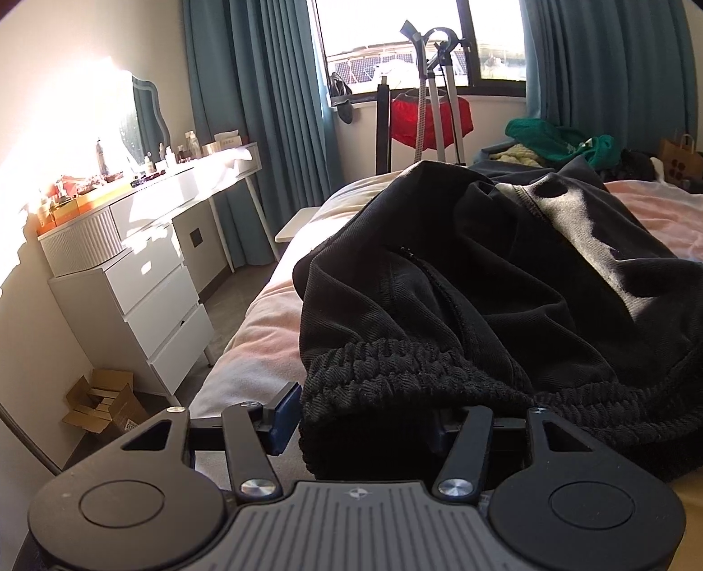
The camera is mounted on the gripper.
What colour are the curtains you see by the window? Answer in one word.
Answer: Blue
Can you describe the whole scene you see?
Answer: I see a sunlit bedroom with a dark garment with a gathered, ribbed edge lying on a bed, close to my gripper. On the left is a vanity with drawers, a mirror and small items on top, and an open box sits on the floor beside it. Curtains hang on either side of a window at the back, and more cloth is piled on the far part of the bed.
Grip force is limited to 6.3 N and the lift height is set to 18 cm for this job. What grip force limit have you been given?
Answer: My grip force limit is 6.3 N.
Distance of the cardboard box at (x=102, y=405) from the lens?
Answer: 872 millimetres.
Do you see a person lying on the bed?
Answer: No, I don't see a person lying on the bed.
